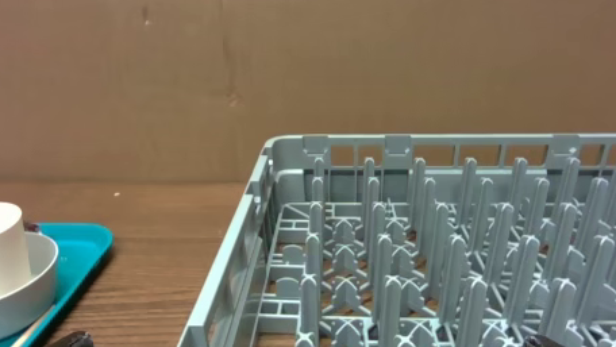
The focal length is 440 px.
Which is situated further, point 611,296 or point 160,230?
point 160,230

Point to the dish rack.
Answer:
(486, 292)

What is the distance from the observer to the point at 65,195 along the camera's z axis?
62.3cm

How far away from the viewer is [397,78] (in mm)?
578

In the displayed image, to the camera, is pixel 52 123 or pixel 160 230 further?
pixel 52 123

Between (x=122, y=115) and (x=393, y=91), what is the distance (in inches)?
14.84

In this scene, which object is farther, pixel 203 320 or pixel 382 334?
pixel 382 334

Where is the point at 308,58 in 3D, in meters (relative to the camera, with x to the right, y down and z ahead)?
(0.001, -0.147, 0.574)

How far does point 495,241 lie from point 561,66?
311mm

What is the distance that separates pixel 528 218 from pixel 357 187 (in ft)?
0.606

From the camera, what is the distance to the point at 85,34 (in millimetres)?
577

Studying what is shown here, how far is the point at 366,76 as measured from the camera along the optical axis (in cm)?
57.9

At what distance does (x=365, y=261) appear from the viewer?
0.436 meters

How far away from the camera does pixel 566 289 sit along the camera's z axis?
0.895 ft

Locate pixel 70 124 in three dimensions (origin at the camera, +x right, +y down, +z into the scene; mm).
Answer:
(-341, -70, 631)

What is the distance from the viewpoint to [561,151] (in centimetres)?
49.7

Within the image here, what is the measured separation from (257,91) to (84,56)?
0.771 ft

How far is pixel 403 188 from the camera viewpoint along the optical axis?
0.518 m
